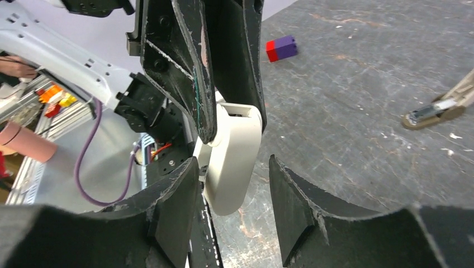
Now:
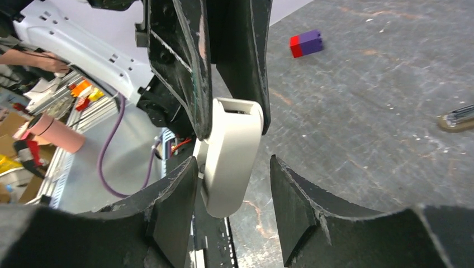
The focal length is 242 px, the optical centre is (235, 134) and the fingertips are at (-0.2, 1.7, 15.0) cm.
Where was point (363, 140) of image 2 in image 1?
[337, 140]
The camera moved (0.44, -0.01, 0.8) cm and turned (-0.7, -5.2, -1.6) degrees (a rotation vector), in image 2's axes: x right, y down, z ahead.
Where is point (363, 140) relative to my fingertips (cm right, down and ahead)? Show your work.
Match in image 1: (337, 140)
Lens distortion: small
Corrected for the turn = (337, 140) rotated by (0.7, 5.2, 1.6) degrees = (364, 141)
Shift in x = 364 - 363 = 1 px, too small to triangulate
Depth by eye ≈ 34.5 cm
Right of the camera = (x - centre x) × depth / focal length = (363 - 235) × 34.5 / 242 = 18.2 cm
Down from the camera = (y - centre y) × depth / focal length = (140 - 134) × 34.5 / 242 = 0.9 cm
Offset = (right, down, depth) - fingertips = (18.2, 0.9, 34.5) - (-0.2, 1.7, 15.0) = (18.4, -0.8, 19.5) cm
Would closing now pinch that exact spot? no
